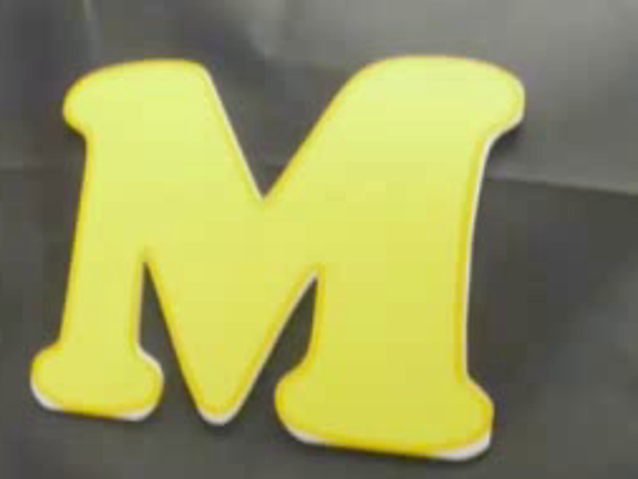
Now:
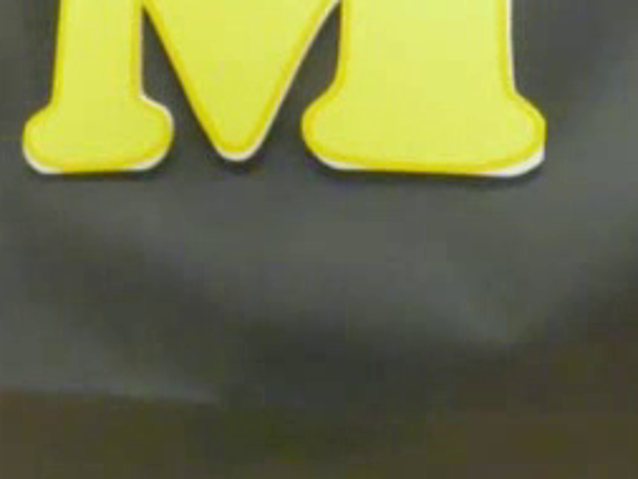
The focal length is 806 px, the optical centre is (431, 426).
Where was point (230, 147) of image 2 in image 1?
[211, 409]
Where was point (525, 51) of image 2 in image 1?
[479, 335]
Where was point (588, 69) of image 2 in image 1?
[538, 351]
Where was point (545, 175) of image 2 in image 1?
[491, 457]
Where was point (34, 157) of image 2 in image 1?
[40, 390]
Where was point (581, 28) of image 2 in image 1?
[534, 308]
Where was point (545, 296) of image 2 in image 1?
out of view
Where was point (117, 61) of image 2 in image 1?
[118, 312]
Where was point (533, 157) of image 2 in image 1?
[480, 441]
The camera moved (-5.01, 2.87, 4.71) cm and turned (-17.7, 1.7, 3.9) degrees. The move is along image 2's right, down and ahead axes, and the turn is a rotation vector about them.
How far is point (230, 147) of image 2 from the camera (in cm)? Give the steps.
In image 1: (211, 409)
Lens distortion: too large to triangulate
Depth by eye: about 46.7 cm
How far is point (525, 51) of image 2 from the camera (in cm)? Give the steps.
In image 1: (479, 335)
Lens distortion: too large to triangulate
Depth by eye: about 43.6 cm
